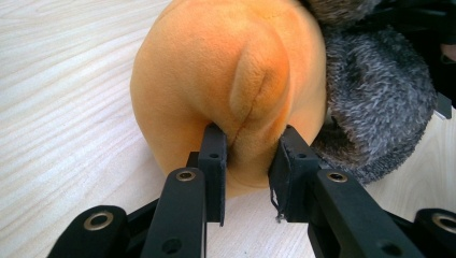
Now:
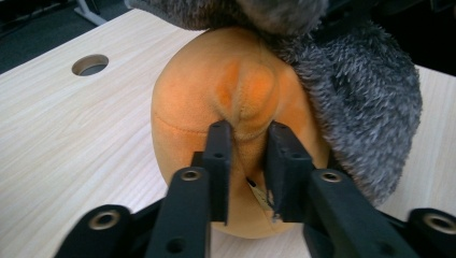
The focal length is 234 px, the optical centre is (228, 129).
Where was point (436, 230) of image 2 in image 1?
on the gripper
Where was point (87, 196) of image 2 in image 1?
[37, 89]
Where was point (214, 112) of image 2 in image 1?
moved
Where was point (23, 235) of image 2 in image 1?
out of view
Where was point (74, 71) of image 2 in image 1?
out of view
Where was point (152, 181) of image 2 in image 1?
[121, 92]
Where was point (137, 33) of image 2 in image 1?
out of view
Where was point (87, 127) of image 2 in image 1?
[47, 18]
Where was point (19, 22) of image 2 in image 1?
out of view
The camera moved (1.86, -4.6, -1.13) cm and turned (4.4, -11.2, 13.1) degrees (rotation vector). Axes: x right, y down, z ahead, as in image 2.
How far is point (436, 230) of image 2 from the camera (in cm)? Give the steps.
In image 1: it moves with the camera, so can't triangulate
Estimated depth ≈ 5.6 cm
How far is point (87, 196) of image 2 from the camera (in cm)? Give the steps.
In image 1: (37, 89)
Lens distortion: small
With the camera's turn undone = (37, 89) rotated by (-4.4, 11.2, -13.1) degrees = (102, 145)
Parallax in y = 145 - 196 = -51 px
Pixels from centre = 145 - 129 = 16 px
Depth = (focal length × move down - pixels from centre × move ahead) / parallax = (234 × (-4.6) - 16 × (-1.13)) / (-51) = (-1076.4 - (-18.08)) / (-51) = -1058.32 / (-51) = 20.8 cm
